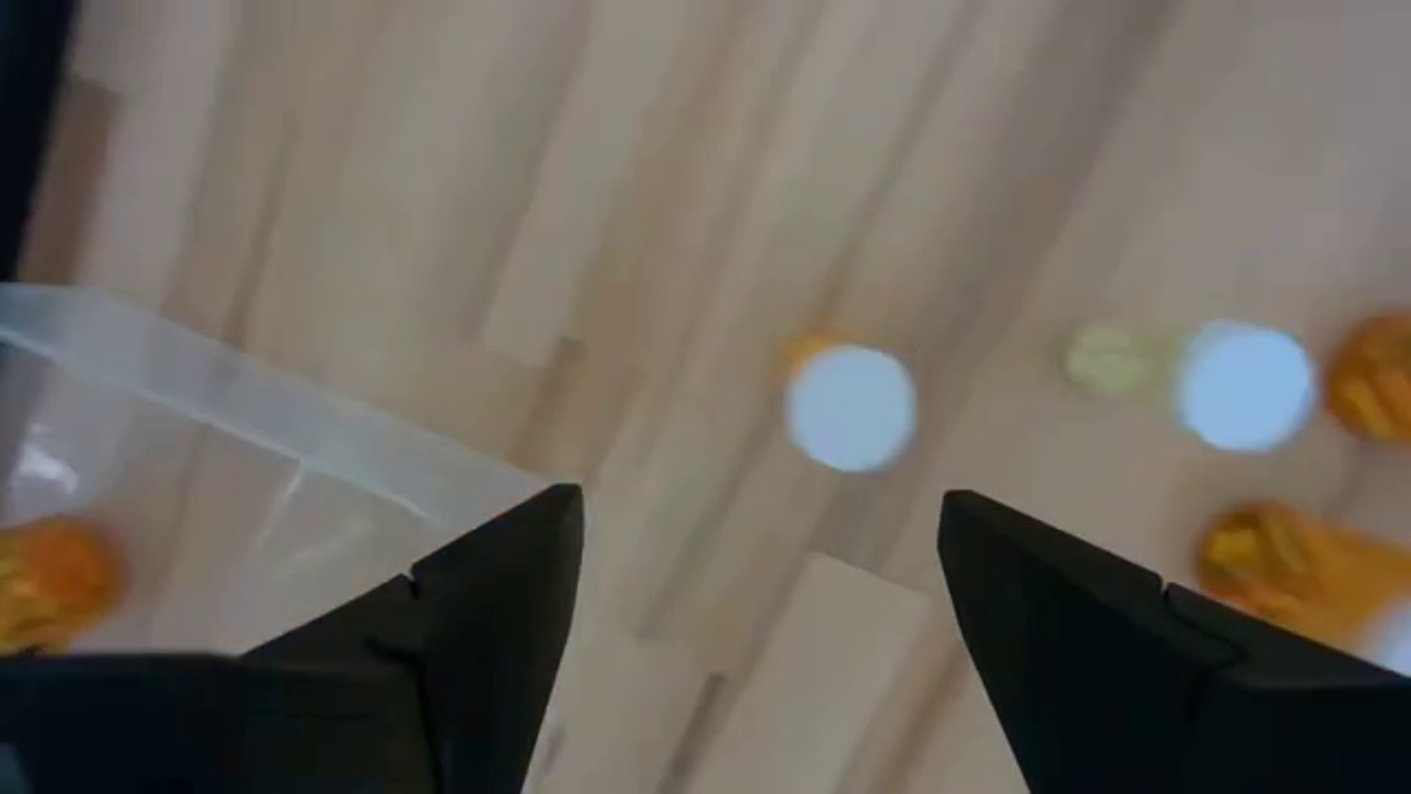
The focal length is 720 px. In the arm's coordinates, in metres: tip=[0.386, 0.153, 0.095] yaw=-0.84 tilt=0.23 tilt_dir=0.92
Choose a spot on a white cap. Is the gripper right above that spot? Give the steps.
White cap: pixel (849, 404)
Going straight down, the gripper lands at: (762, 427)
Offset right in the picture ≈ 0.016 m
Offset up in the picture ≈ 0.014 m
Picture right, in the arm's axes = (cos(yaw), sin(yaw)) = (cos(-0.84), sin(-0.84)) = (0.667, -0.745)
Picture up, in the arm's axes = (-sin(yaw), cos(yaw)) = (0.745, 0.667)
Move = offset right × picture right + offset up × picture up = 0.016 × (0.667, -0.745) + 0.014 × (0.745, 0.667) = (0.021, -0.003) m
Target = tip + move = (0.386, 0.153) + (0.021, -0.003) = (0.407, 0.150) m
Distance to move = √(0.021² + (-0.003)²) = 0.021 m
Lined up (within 0.02 m)? 0.021 ≥ 0.02, so no
